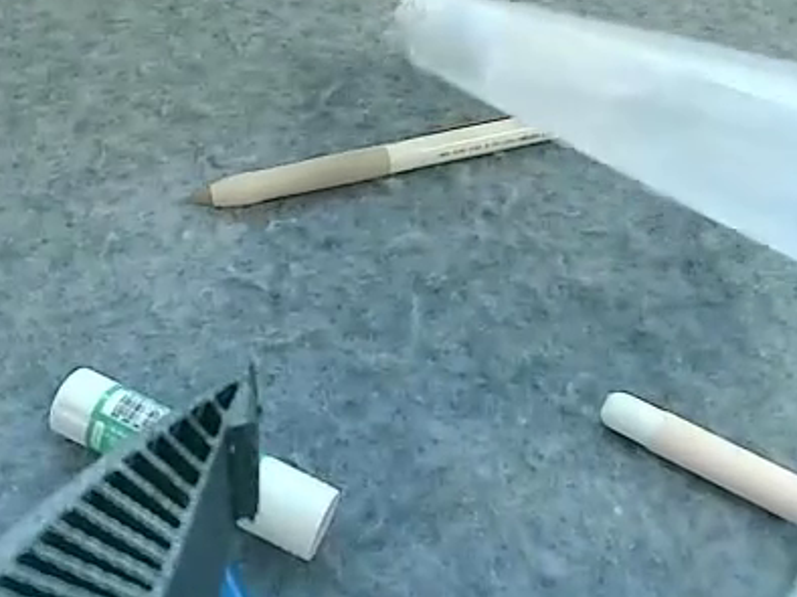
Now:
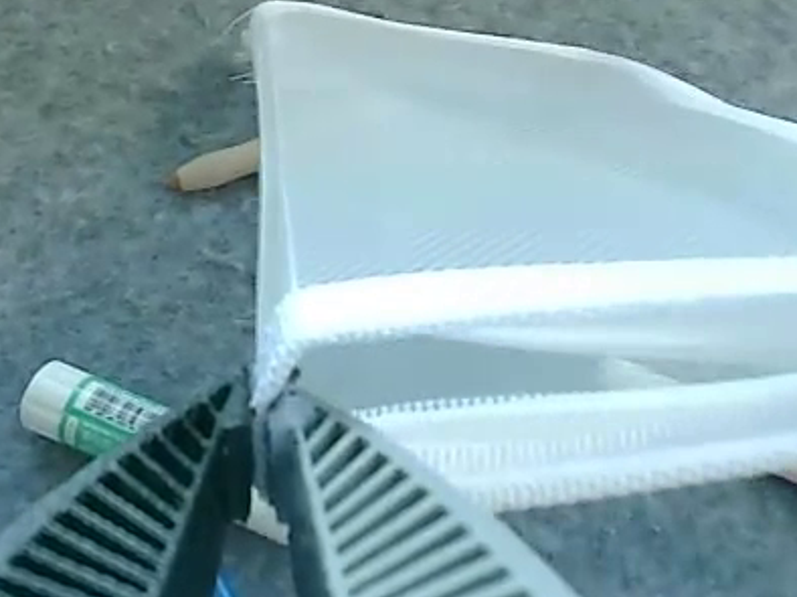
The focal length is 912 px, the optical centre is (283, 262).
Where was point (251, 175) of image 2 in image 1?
[277, 198]
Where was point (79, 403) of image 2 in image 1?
[106, 410]
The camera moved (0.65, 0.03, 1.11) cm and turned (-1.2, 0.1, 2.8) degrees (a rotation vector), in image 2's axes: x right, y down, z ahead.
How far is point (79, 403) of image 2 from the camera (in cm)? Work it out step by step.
In image 1: (106, 410)
Lens distortion: small
With the camera's turn undone = (106, 410) rotated by (1.2, -0.1, -2.8) degrees = (112, 399)
Shift in x = 112 - 79 = 33 px
Pixels from centre = 112 - 283 = -171 px
Depth = (focal length × move right - pixels from centre × move ahead) / shift = (912 × 0.65 - (-171) × 1.11) / 33 = (592.8 - (-189.81)) / 33 = 782.61 / 33 = 23.7 cm
